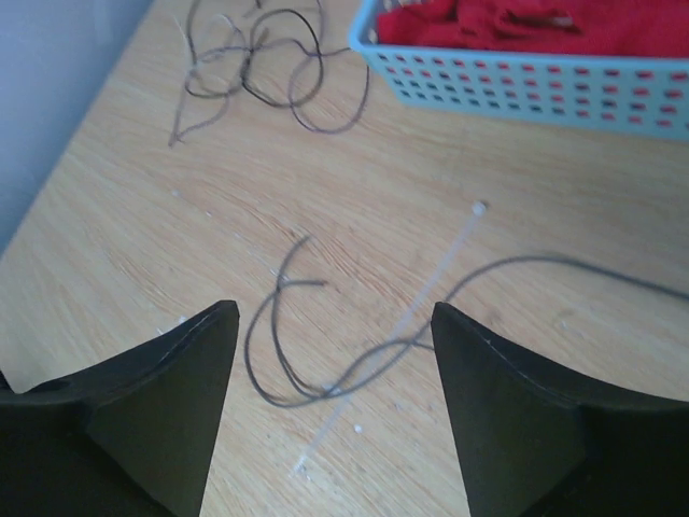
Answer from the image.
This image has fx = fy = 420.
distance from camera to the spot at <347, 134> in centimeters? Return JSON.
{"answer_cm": 39.1}
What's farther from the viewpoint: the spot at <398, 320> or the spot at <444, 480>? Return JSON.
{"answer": "spot at <398, 320>"}
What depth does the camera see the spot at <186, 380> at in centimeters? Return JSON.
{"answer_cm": 10.2}
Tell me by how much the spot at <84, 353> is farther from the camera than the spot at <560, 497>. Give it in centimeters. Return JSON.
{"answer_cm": 40.9}
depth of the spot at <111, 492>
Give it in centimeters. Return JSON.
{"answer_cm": 7.2}
